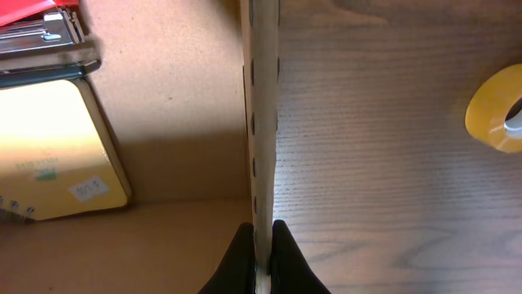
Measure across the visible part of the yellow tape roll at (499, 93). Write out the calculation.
True size ≈ 4.6 cm
Edges: (493, 76), (493, 146)
Size in pixels = 146 - 76 = 70 px
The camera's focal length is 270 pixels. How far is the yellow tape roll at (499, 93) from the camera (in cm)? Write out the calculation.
Distance = focal length · true size / size in pixels = 270 · 4.6 / 70 = 17.7 cm
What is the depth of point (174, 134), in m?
0.165
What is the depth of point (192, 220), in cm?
18.1
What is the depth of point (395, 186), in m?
0.209
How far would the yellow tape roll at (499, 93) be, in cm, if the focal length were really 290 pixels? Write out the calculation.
Distance = focal length · true size / size in pixels = 290 · 4.6 / 70 = 19.1 cm
